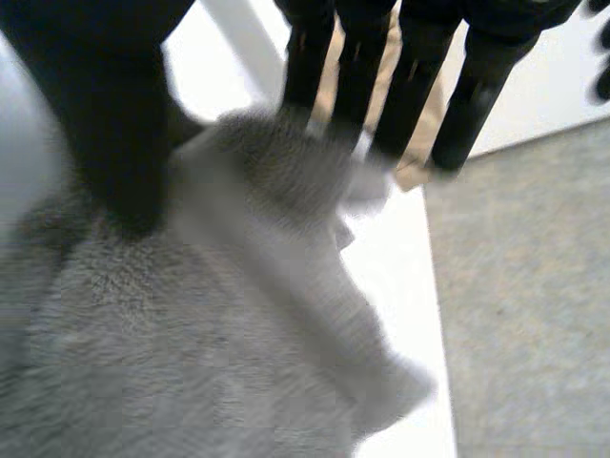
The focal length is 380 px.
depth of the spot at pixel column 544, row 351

approx. 566 mm

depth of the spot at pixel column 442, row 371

approx. 597 mm

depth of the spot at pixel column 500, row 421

approx. 547 mm

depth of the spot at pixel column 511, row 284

approx. 645 mm

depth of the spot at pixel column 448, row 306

approx. 681 mm

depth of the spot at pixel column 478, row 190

approx. 782 mm

